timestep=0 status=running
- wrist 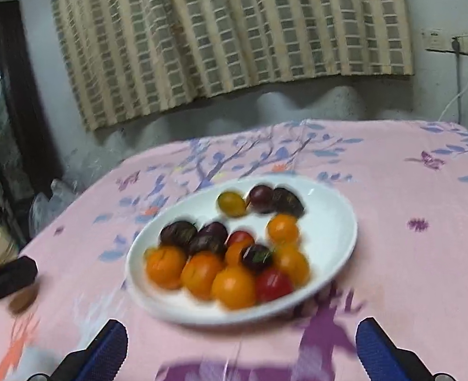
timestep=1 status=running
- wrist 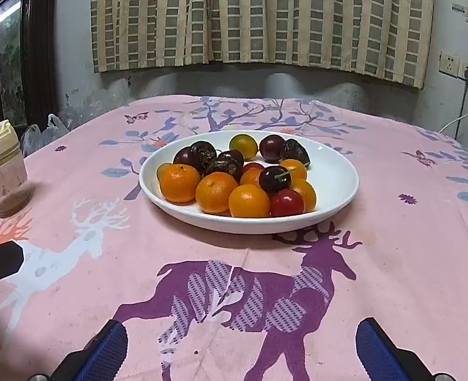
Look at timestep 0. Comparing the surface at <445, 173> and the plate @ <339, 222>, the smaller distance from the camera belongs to the plate @ <339, 222>.
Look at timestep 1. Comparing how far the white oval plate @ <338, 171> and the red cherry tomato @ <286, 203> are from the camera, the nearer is the red cherry tomato.
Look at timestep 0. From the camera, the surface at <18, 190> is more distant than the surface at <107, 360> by 55 inches.
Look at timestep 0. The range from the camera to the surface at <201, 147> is 27 inches.
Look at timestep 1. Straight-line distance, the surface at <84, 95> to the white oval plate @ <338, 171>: 61 inches.
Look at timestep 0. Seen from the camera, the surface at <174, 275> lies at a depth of 11 inches.
